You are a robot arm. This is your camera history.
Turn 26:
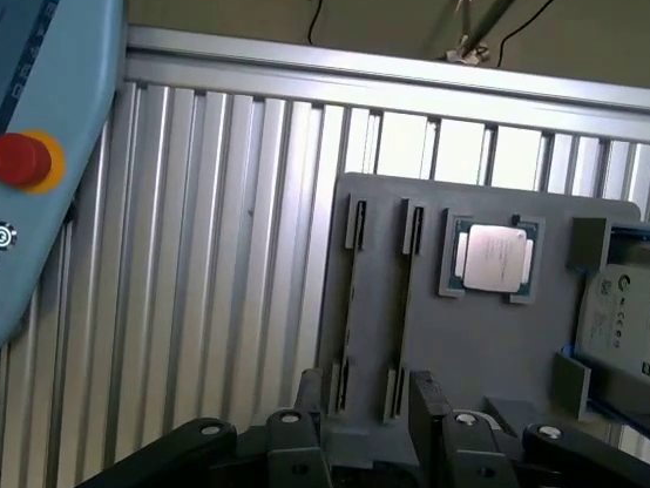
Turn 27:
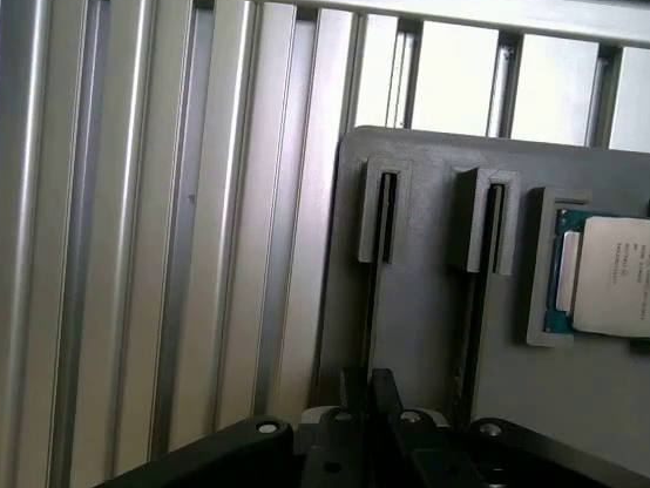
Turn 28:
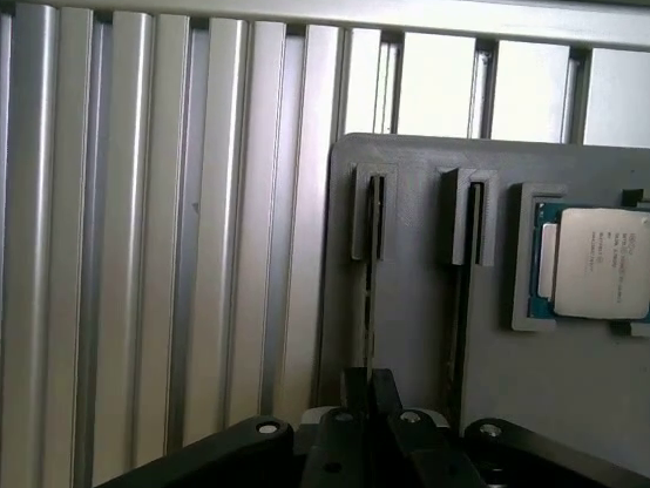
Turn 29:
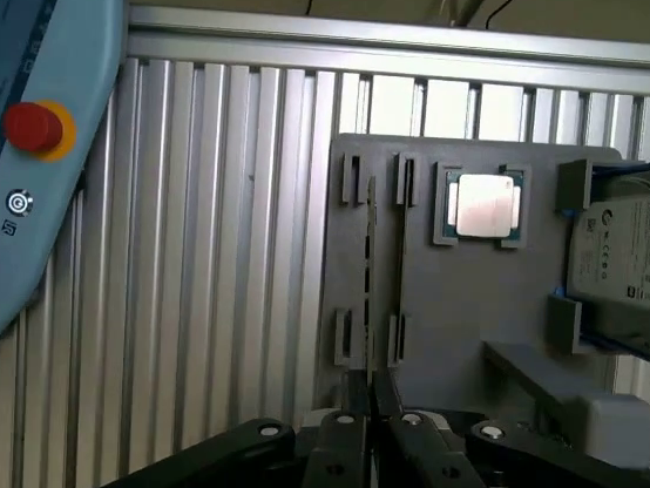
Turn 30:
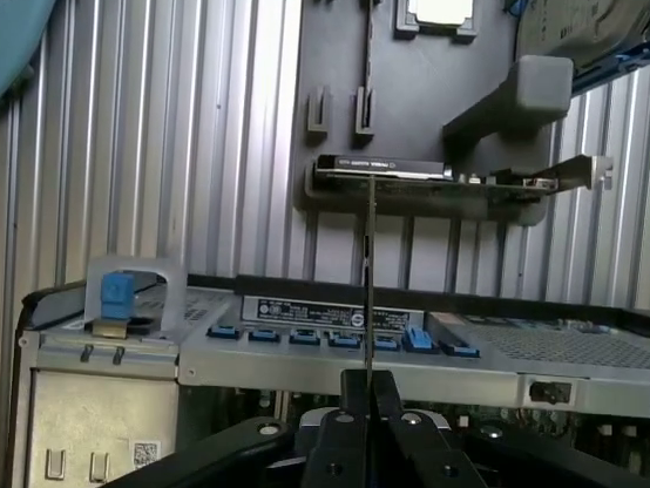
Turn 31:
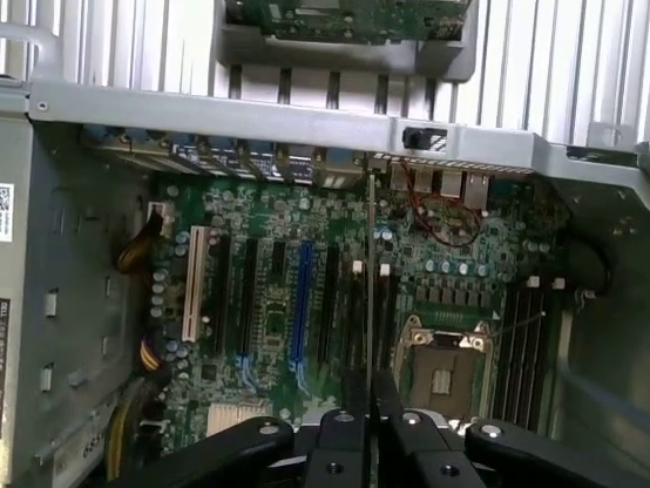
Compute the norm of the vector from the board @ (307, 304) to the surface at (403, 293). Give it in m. About 0.074 metres
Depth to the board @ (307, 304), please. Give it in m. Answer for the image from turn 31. About 0.356 metres
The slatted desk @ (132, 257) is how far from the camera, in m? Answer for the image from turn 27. About 0.184 metres
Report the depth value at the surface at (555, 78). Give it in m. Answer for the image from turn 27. About 0.180 metres
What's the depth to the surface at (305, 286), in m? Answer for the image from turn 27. About 0.183 metres
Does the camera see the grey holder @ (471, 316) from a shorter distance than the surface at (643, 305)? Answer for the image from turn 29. No
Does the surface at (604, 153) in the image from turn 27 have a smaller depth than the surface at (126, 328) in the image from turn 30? Yes
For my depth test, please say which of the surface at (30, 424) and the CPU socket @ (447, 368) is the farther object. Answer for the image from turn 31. The CPU socket @ (447, 368)
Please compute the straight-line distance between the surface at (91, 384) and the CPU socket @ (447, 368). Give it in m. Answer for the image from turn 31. About 0.254 metres
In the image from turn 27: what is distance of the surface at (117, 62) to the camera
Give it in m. About 0.180 metres
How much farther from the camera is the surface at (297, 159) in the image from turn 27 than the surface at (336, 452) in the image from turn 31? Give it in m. 0.093 metres
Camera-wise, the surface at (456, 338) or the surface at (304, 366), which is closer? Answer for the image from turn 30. The surface at (304, 366)
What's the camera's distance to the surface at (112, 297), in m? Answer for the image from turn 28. About 0.197 metres
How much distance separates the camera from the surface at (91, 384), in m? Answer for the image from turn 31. About 0.285 metres
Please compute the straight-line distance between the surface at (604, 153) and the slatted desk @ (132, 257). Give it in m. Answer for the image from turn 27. About 0.188 metres
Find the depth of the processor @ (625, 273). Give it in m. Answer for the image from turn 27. About 0.161 metres
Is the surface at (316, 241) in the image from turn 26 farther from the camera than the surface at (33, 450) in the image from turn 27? Yes
